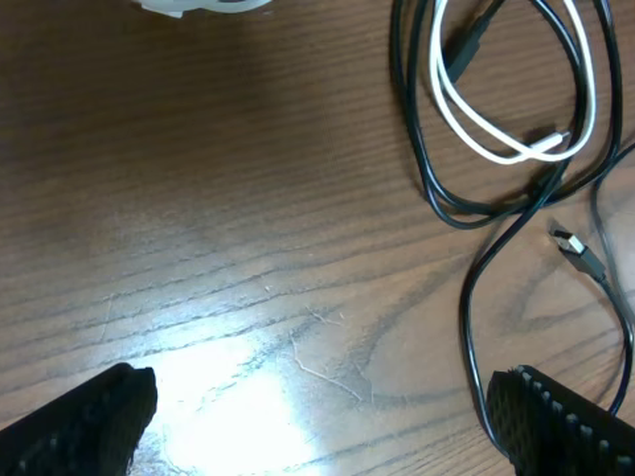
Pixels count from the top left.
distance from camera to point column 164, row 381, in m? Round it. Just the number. 0.18
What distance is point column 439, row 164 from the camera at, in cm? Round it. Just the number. 21
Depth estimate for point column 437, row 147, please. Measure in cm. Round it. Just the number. 21
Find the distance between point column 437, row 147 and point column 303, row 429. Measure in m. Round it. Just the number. 0.15
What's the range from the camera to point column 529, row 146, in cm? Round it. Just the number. 22
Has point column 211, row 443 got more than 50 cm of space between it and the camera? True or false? false
